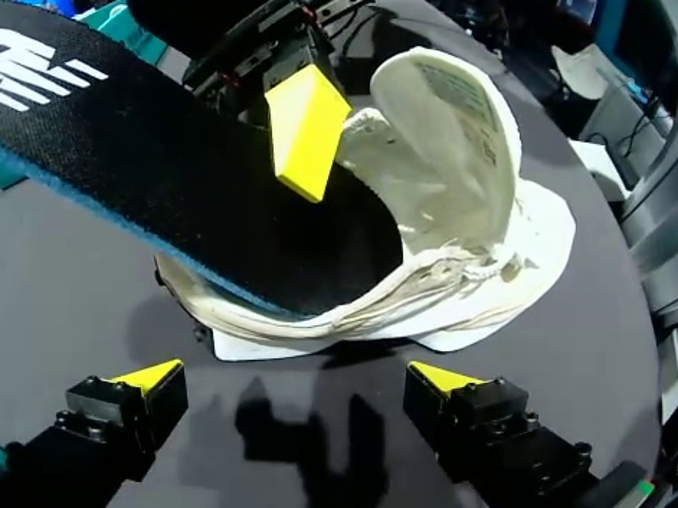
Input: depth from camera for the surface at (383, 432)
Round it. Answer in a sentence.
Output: Relative to the camera, the surface at (383, 432) sits at a depth of 17 centimeters.
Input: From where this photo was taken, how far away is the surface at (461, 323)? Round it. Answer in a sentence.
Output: Measured from the camera, the surface at (461, 323) is 17 centimeters away.
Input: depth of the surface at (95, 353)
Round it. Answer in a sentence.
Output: From the lens, the surface at (95, 353) is about 18 centimeters away.
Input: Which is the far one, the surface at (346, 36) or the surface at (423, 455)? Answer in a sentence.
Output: Of the surface at (346, 36) and the surface at (423, 455), the more distant from the viewpoint is the surface at (346, 36).
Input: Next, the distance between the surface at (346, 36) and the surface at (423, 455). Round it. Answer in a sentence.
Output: The straight-line distance between the surface at (346, 36) and the surface at (423, 455) is 55 centimeters.
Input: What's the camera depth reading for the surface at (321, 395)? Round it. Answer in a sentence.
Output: The depth of the surface at (321, 395) is 18 centimeters.
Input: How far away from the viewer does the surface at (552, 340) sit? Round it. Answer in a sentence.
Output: The distance from the camera to the surface at (552, 340) is 20 centimeters.
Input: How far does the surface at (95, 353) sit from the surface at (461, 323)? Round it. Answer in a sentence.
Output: As the crow flies, the surface at (461, 323) to the surface at (95, 353) is 28 centimeters.
